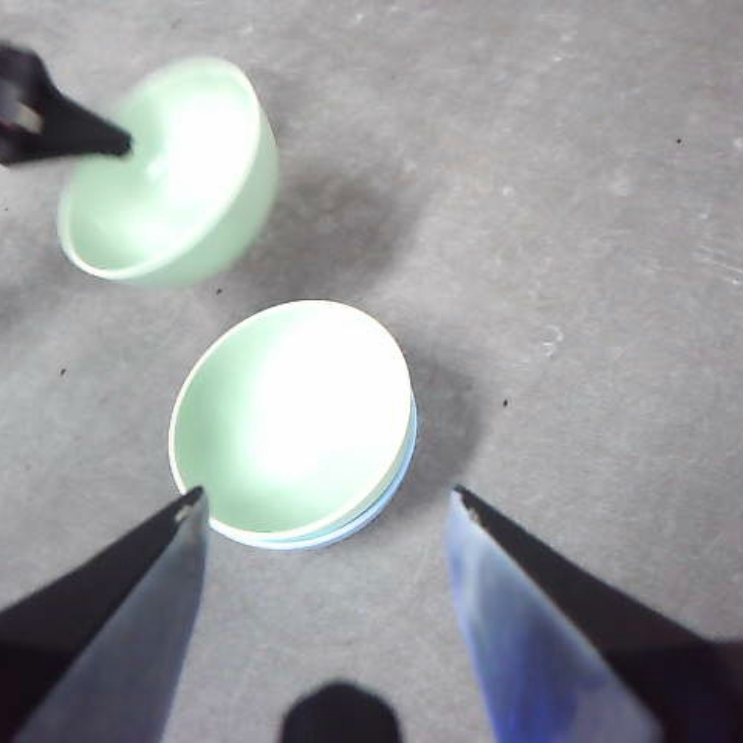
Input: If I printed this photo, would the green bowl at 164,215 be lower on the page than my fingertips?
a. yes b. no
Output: b
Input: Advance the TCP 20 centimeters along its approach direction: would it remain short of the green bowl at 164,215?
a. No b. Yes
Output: b
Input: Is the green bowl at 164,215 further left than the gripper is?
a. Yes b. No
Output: a
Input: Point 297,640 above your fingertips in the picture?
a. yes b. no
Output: b
